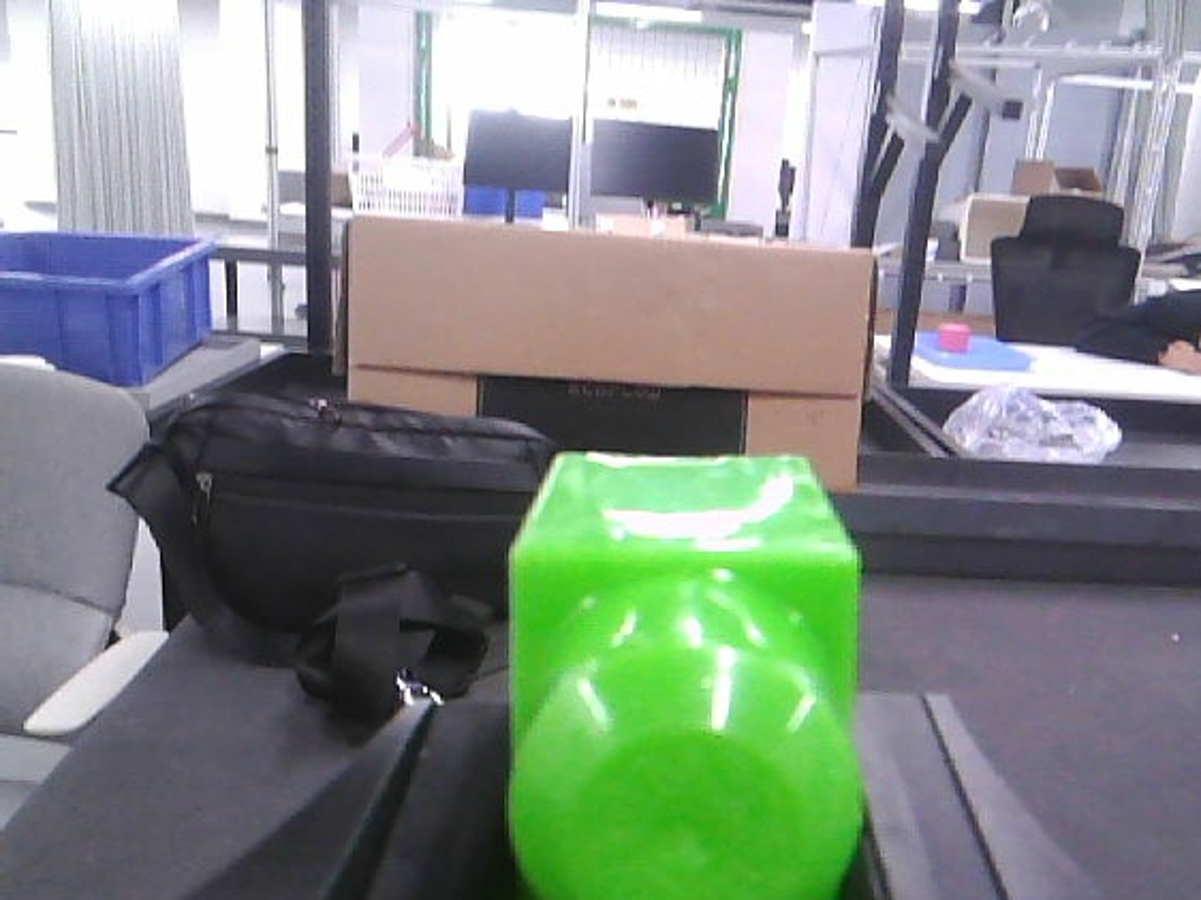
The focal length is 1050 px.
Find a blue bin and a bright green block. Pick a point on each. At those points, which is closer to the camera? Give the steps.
Blue bin: pixel (97, 300), depth ≈ 143.6 cm
Bright green block: pixel (684, 642), depth ≈ 8.4 cm
Comparison: 8.4 < 143.6
Closer to the camera: bright green block
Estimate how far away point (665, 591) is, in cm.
8.9
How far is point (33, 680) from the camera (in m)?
1.101
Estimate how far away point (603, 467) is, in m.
0.110
